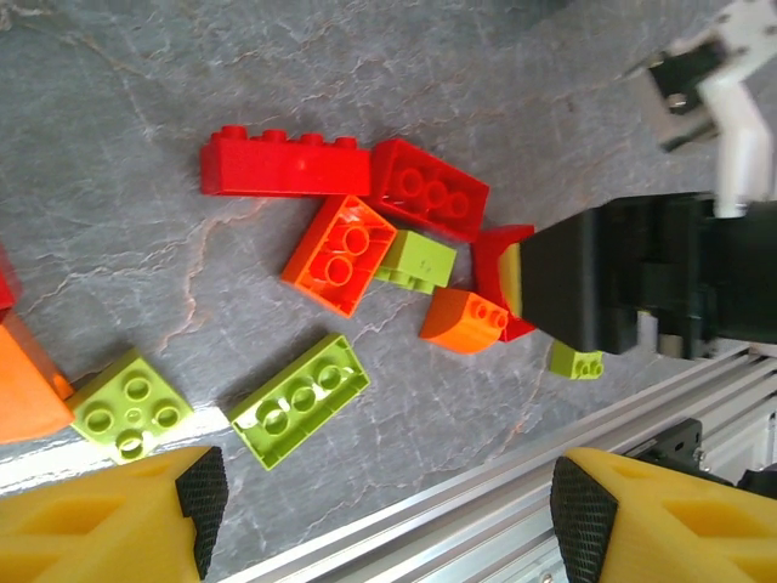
Question: If the gripper is at the image centre, which way, left or right, must it move in the image to get away from the small lime green square brick seen at column 128, row 407?
Answer: right

Question: Is this statement true or false: the small lime green square brick seen at column 128, row 407 is not to the left of the orange brick seen at column 463, row 322?
Answer: false

